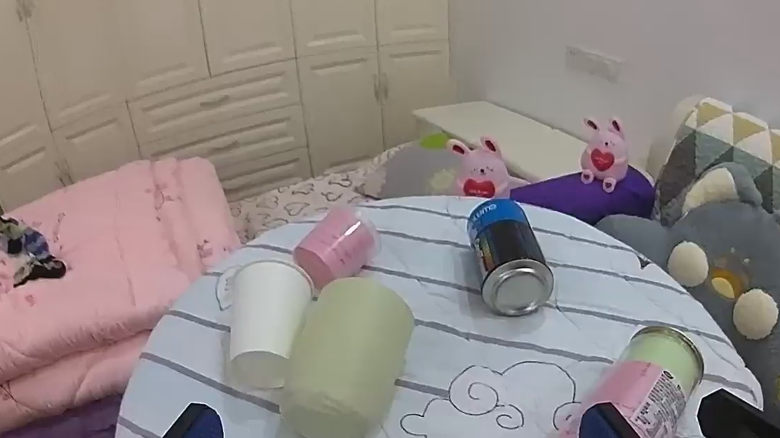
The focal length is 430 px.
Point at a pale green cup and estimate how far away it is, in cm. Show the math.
Location: (351, 345)
Opposite edges: (294, 342), (397, 380)
Span in pixels = sqrt((397 - 294)^2 + (380 - 342)^2) = 110 px
True span: about 7.4 cm
Distance = focal length * true span / span in pixels = 430 * 7.4 / 110 = 28.9 cm
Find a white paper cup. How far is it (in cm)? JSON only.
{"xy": [273, 293], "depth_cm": 32.6}
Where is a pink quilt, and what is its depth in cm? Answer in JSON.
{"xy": [70, 335], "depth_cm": 63.7}
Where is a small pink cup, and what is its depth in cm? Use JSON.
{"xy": [339, 247], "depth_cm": 40.1}
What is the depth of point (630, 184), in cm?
89.3
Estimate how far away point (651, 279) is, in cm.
40.5
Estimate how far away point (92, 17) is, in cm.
119.8
